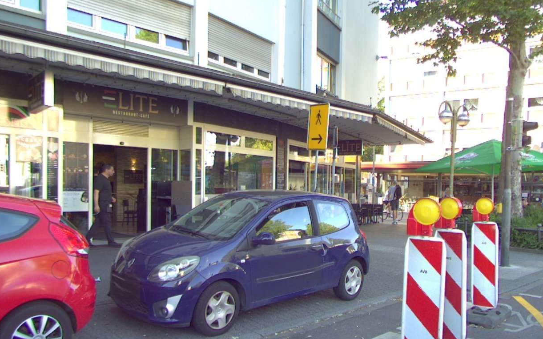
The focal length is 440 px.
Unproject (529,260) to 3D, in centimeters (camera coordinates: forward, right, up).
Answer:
(962, 561, -190)

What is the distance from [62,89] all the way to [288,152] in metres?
7.61

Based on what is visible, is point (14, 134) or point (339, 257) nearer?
point (339, 257)

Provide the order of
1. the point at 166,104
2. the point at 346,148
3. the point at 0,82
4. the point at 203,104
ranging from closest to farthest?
the point at 0,82
the point at 166,104
the point at 203,104
the point at 346,148

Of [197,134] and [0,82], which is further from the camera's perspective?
[197,134]

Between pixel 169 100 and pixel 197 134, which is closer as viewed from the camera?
pixel 169 100

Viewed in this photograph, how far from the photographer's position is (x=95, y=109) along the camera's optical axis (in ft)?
31.3

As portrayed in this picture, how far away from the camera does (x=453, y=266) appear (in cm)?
889

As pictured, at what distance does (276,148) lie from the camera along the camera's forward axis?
14.0m

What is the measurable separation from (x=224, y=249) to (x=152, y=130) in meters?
7.29

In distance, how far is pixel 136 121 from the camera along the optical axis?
1094 centimetres

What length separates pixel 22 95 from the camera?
855 cm

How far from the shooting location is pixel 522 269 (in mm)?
8524

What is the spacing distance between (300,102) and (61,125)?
5.48m

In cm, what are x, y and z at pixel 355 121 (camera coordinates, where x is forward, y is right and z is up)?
(1520, 283, 156)

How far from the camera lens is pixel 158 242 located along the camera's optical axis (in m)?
4.80

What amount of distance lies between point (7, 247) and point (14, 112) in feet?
19.9

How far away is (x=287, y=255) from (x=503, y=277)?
4.69 m

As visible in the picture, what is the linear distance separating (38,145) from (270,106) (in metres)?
5.96

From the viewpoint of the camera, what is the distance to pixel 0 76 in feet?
27.4

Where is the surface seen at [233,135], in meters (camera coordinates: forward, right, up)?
(13.02, -1.12, 0.96)

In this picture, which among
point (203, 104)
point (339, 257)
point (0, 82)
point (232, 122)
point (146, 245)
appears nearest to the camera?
point (146, 245)

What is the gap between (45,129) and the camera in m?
8.87
